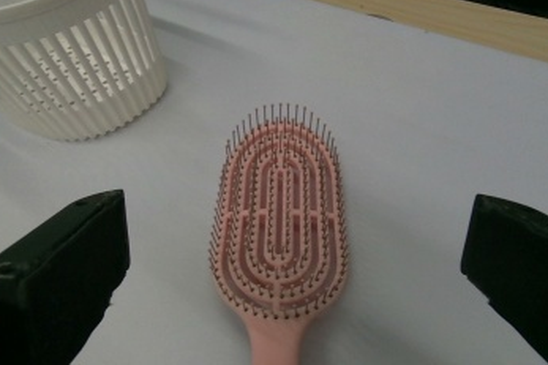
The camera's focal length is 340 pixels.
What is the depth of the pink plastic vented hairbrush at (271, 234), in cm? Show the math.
Actual span ≈ 7.1 cm
Edge pixels: (213, 234), (345, 234)
Apparent span = 345 - 213 = 132 px
Distance from the camera = focal length · actual span / apparent span = 340 · 7.1 / 132 = 18.3 cm
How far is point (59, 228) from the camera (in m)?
0.068
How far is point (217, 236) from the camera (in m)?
0.192
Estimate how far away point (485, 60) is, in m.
0.254
